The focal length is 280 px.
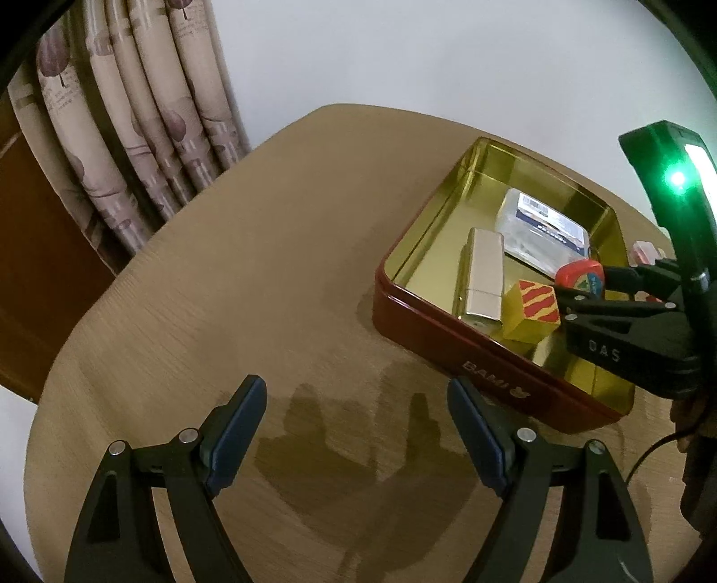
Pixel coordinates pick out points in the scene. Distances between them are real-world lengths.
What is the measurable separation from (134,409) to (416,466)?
0.210 m

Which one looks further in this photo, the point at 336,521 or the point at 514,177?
the point at 514,177

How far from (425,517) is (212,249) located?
269mm

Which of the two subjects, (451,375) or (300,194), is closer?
(451,375)

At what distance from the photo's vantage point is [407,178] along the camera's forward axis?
0.887 ft

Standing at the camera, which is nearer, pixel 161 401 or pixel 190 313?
pixel 161 401

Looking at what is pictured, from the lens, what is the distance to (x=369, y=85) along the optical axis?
0.362m

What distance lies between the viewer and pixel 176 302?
0.662 ft

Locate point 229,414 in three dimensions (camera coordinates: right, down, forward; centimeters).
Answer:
(-4.2, 3.7, 7.9)

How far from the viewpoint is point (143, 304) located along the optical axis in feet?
0.665

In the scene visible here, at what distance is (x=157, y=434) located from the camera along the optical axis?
145 mm

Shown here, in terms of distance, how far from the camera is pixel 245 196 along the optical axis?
26.9 centimetres

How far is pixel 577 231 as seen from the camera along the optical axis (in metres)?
0.186

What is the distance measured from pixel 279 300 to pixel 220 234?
0.354 feet

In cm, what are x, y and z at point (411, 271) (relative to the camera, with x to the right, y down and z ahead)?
(4.0, -2.2, 20.0)

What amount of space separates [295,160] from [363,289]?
209 mm

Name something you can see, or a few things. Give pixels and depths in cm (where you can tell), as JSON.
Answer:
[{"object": "round tan wood-grain table", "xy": [233, 278], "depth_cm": 21.1}, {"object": "plain white wall", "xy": [402, 53]}]

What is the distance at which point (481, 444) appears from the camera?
0.073 meters
